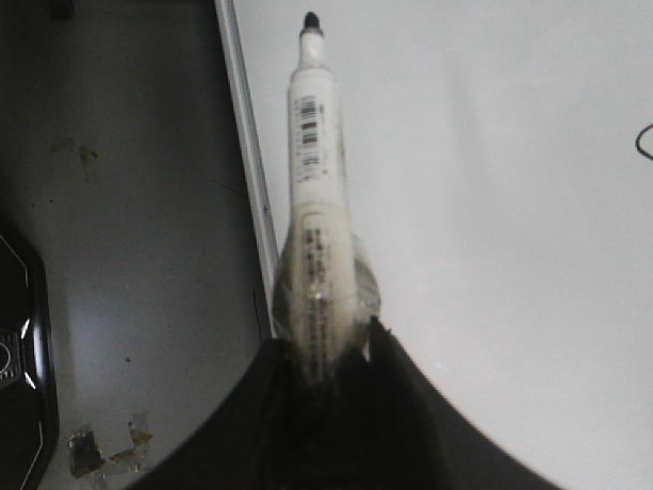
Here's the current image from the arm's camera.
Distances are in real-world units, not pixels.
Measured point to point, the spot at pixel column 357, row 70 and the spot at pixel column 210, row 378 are 790 mm apart.
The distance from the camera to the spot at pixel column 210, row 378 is 1007 mm.
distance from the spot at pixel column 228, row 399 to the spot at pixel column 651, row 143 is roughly 282 mm
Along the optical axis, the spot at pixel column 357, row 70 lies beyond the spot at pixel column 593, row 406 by 74 mm.
